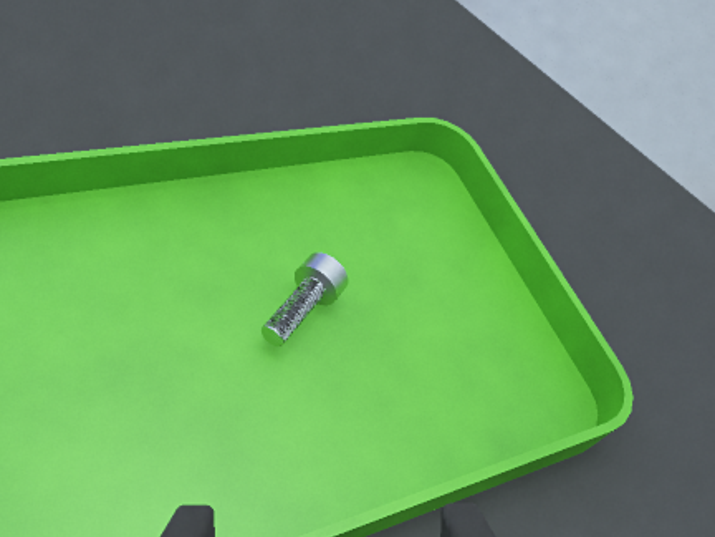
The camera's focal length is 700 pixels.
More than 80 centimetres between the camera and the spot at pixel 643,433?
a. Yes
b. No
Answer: b
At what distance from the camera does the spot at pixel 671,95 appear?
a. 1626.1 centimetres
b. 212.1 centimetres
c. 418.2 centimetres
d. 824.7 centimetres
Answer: b
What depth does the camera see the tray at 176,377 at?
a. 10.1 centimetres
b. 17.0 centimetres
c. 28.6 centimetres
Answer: c
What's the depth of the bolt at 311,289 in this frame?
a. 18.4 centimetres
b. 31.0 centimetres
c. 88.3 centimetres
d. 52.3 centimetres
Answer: b
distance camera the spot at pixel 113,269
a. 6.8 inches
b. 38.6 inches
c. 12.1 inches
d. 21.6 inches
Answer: c
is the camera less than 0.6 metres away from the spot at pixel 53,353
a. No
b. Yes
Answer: b
